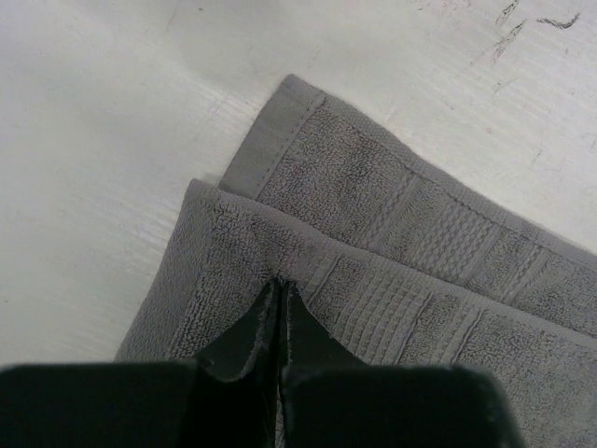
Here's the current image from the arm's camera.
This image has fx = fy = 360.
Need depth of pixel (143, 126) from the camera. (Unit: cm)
About 14.1 centimetres
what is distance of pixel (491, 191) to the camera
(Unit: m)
About 0.147 metres
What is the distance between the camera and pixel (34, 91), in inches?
About 5.4 inches
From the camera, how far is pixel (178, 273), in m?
About 0.148 metres
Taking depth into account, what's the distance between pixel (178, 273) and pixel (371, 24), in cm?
About 12.3 centimetres
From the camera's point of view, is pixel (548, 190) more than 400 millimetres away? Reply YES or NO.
NO
